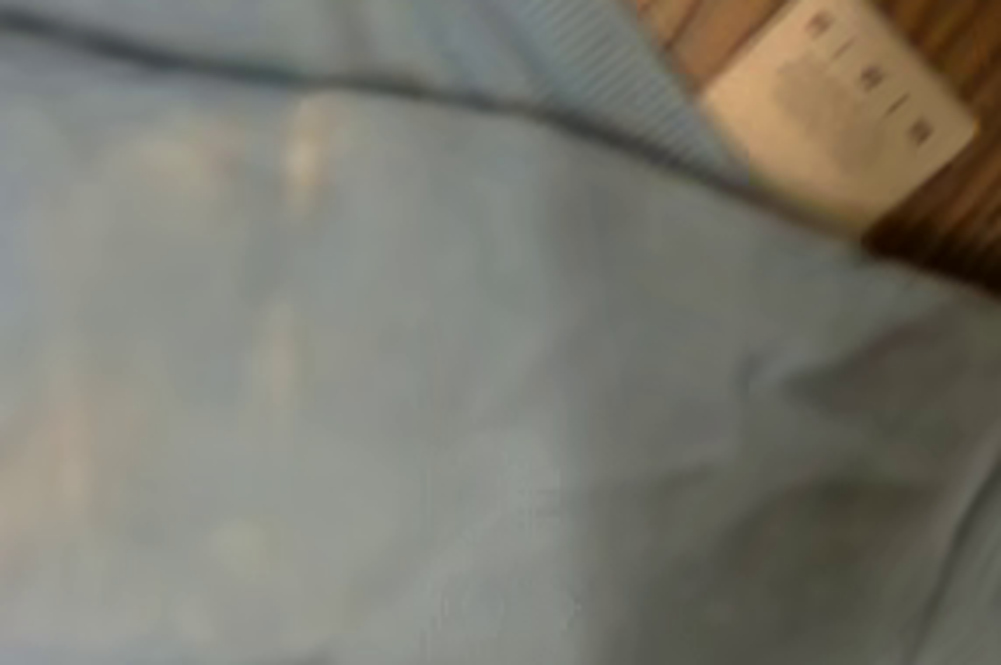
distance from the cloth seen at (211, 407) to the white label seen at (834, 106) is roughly ten centimetres
